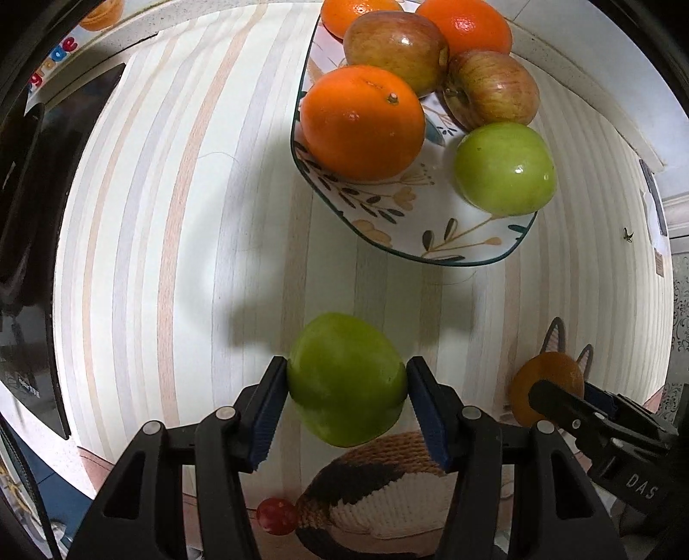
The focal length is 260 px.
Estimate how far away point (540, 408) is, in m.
0.11
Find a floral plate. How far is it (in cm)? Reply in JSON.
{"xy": [414, 216], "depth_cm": 13.8}
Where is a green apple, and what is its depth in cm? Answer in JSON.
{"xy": [345, 372], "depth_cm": 9.5}
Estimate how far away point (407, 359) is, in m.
0.15
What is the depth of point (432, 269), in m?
0.15
